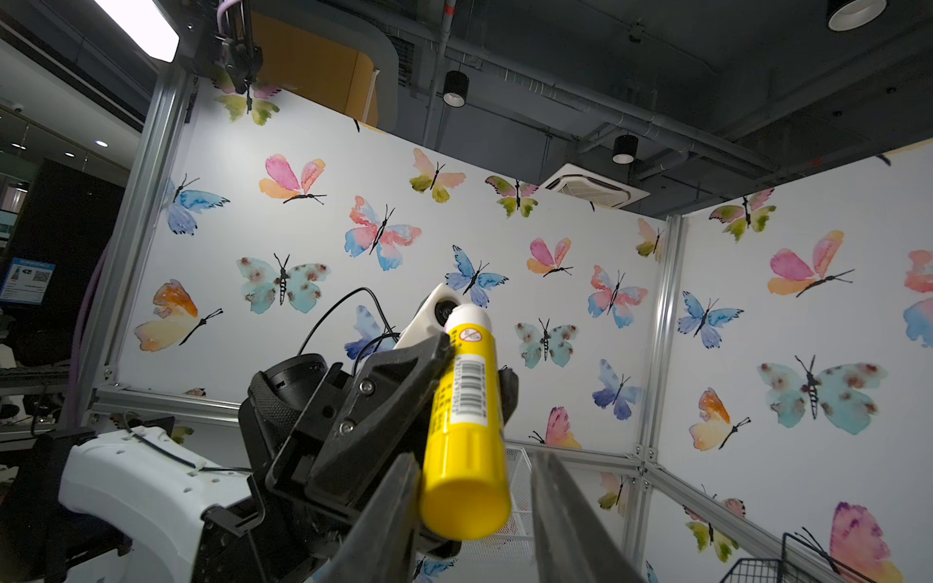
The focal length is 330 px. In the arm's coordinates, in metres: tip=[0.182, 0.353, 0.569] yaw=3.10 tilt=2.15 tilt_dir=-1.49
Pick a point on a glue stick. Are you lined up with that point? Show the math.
Glue stick: at (467, 455)
Going straight down, the gripper lands at: (471, 475)
Error right in the image ≈ -0.003 m
Error up in the image ≈ -0.006 m, ignoring height (the point only appears above the landing spot because of the viewpoint)
Image right, in the arm's axes = (cos(yaw), sin(yaw)) = (cos(3.10), sin(3.10)) = (-0.999, 0.042)
Image up, in the arm's axes = (-sin(yaw), cos(yaw)) = (-0.042, -0.999)
Move = error right × image right + error up × image up = -0.003 × (-0.999, 0.042) + (-0.006) × (-0.042, -0.999) = (0.003, 0.006) m
New position = tip + move = (0.182, 0.353) + (0.003, 0.006) = (0.185, 0.359) m
Length of the move = √(0.003² + 0.006²) = 0.007 m
Lined up (within 0.02 m)? 0.007 < 0.02, so yes
